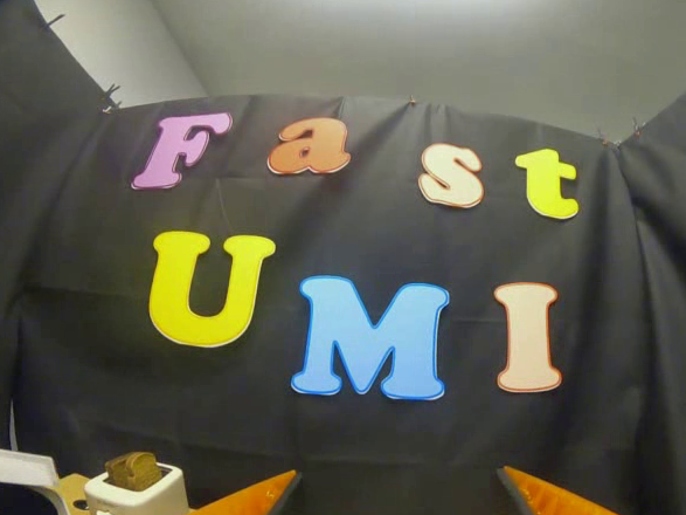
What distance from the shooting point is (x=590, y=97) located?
1.90 metres

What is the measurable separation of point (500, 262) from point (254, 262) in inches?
24.08

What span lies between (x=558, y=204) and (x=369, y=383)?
2.629ft

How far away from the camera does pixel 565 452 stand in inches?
26.18

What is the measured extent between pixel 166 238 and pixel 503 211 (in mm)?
899

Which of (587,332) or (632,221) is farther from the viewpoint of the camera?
(632,221)

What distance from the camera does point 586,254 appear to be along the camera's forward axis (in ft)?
2.94

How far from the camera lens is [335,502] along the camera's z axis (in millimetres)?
655

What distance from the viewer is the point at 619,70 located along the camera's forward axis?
159.2 cm

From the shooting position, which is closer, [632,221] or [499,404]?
[499,404]

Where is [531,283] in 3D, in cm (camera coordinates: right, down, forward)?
(47.4, 6.4, 86.4)

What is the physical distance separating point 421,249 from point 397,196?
0.608ft

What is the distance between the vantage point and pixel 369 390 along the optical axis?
767 mm

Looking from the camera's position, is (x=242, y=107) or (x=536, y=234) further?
(x=242, y=107)

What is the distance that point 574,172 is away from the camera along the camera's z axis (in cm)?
105.6

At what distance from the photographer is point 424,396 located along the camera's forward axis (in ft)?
2.49

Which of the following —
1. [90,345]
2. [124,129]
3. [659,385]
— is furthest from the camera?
[124,129]

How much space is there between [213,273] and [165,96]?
7.326 ft

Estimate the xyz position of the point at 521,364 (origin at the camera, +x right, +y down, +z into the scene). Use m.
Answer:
(0.417, 0.276, 0.772)

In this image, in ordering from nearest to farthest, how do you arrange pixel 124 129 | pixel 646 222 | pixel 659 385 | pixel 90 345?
pixel 659 385
pixel 90 345
pixel 646 222
pixel 124 129

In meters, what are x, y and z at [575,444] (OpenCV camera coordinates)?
(0.547, 0.489, 0.658)

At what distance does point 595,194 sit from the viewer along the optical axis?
1.01 metres

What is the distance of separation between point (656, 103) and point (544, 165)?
1.79 m
